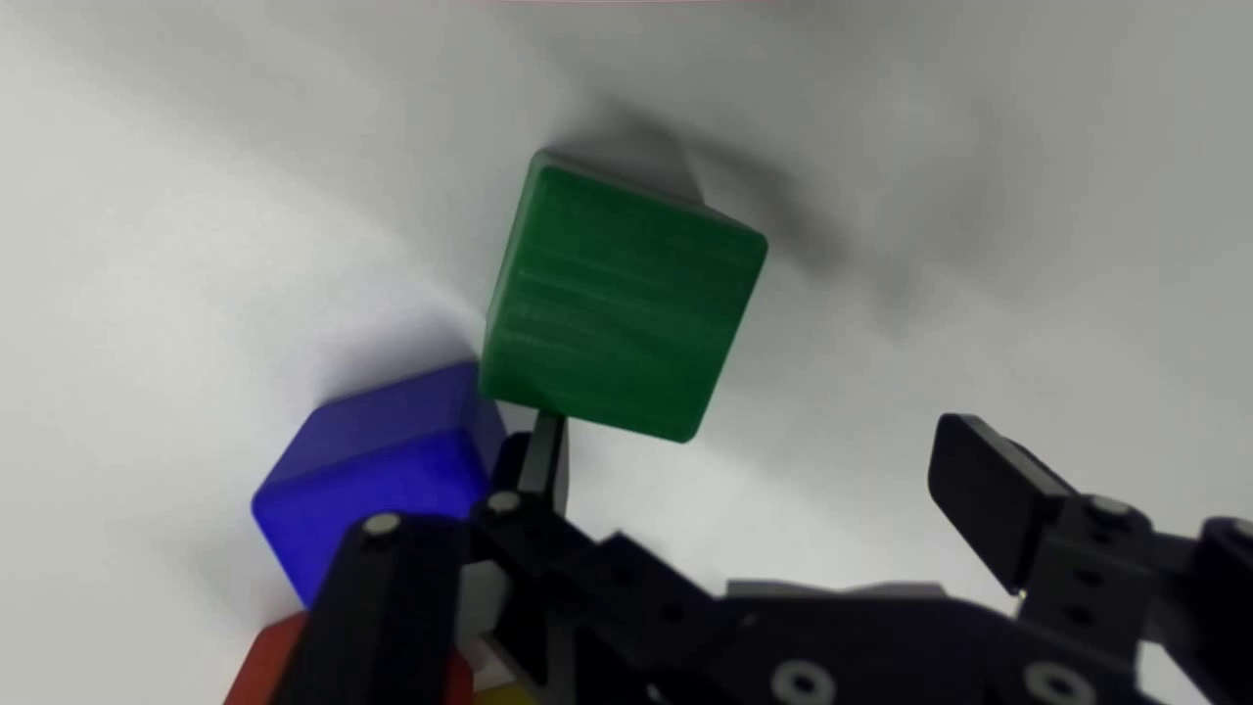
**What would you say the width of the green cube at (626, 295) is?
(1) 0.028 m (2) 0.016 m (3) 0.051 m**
3

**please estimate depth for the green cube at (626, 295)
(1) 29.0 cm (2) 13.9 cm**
2

